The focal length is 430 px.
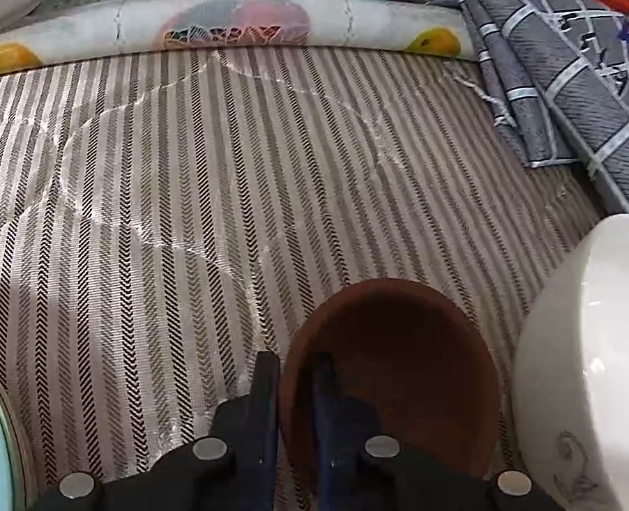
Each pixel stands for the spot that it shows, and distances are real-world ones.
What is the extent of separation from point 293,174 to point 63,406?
0.413 feet

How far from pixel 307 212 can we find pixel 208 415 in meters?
0.09

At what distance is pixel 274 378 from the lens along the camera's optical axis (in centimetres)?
10.8

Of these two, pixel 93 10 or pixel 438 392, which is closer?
pixel 438 392

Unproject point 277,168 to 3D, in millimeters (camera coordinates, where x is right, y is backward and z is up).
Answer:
(-15, -178, 37)

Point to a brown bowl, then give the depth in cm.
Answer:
(404,379), 13.5 cm

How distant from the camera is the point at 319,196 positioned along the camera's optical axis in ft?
0.58

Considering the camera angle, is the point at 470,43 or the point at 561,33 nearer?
the point at 561,33

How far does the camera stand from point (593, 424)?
0.09 meters

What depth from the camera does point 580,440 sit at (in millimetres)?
88

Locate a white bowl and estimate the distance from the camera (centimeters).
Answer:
(627,397), 9.0 centimeters

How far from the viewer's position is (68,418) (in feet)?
0.37

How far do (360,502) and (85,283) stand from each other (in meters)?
0.12

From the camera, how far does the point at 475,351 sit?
0.12 meters

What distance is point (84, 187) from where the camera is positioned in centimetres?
15.3

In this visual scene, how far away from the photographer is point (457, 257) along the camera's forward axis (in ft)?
0.58

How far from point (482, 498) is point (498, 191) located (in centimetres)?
16.9

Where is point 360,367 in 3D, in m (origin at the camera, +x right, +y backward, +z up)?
(0.015, -0.138, -0.037)

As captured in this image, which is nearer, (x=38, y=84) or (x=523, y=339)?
(x=523, y=339)

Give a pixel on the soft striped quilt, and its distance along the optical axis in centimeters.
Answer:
(159, 189), 16.0 centimeters
